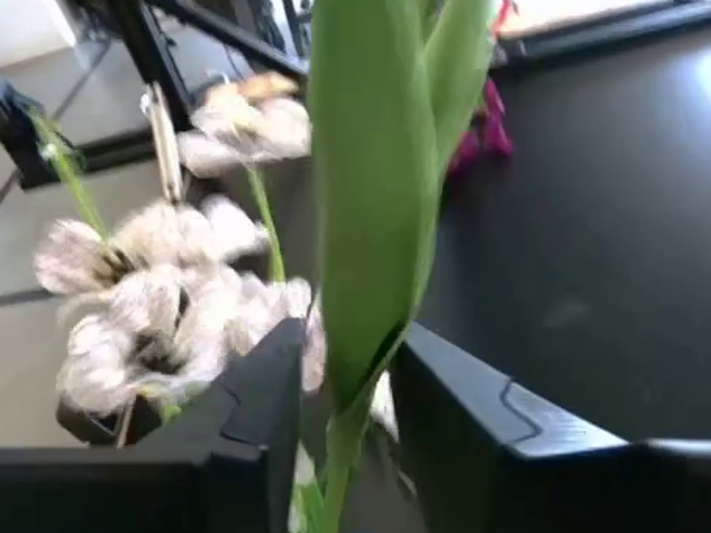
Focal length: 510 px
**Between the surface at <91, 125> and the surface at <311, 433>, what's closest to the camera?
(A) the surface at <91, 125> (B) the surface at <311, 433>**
B

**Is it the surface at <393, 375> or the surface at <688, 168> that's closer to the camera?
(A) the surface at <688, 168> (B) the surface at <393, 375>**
B

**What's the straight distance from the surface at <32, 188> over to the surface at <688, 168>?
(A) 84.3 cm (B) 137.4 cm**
A

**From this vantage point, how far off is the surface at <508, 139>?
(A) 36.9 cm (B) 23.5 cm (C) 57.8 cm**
C

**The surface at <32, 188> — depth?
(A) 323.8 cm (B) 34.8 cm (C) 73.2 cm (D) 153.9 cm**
C

